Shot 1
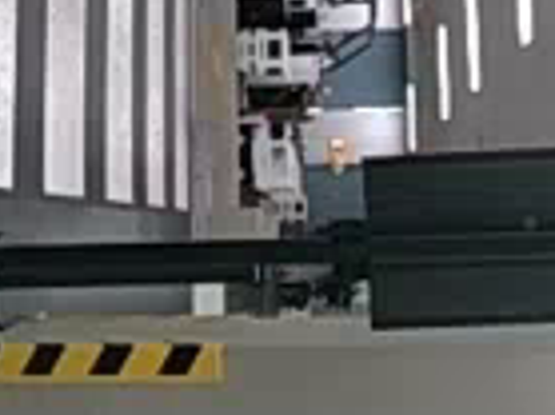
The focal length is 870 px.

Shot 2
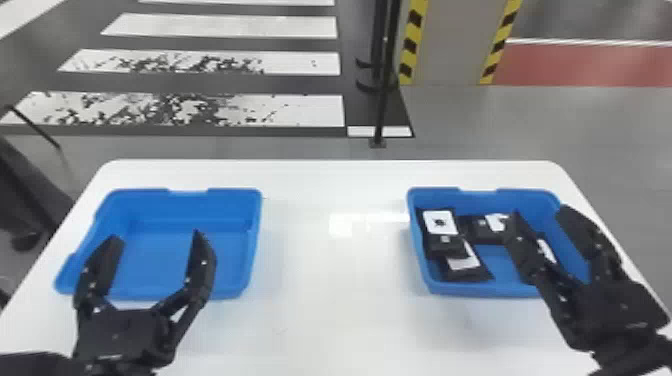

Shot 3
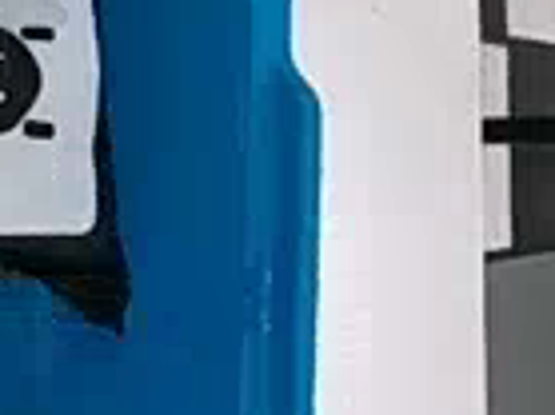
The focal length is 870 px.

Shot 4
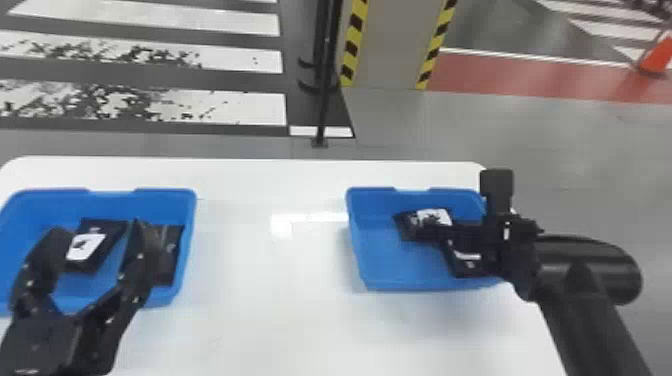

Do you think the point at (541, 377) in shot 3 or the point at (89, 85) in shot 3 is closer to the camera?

the point at (89, 85) in shot 3

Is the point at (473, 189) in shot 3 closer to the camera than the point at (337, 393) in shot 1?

yes

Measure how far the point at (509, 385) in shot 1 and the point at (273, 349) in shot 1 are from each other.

about 0.63 meters

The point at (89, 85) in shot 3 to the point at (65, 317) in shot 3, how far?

about 0.06 meters

